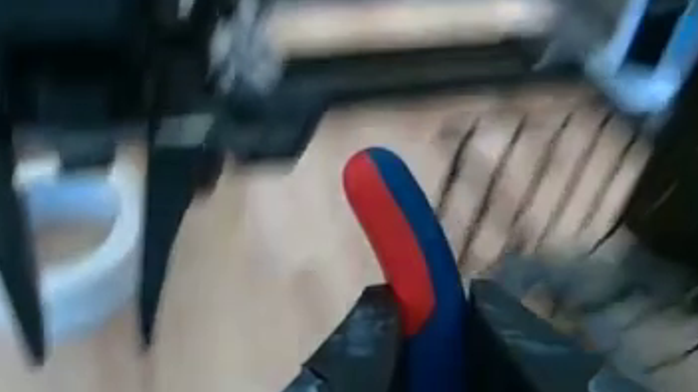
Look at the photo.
How far away from the viewer does point <14, 50> sit? No need to be exact.
~21 cm

Please tell me the depth of point <599, 343> as seen from the camera. No need to be exact.
~33 cm

Determine whether point <307, 199> is positioned at a distance of less than 37 cm from the camera. Return a boolean.
false

Give the depth of point <675, 221> relative to the camera. No need to be exact.
~38 cm

Give me the depth of point <108, 70>. No need to be exact.
~23 cm

Along the viewing direction, how far away is point <607, 237>? No need to be exact.
~41 cm

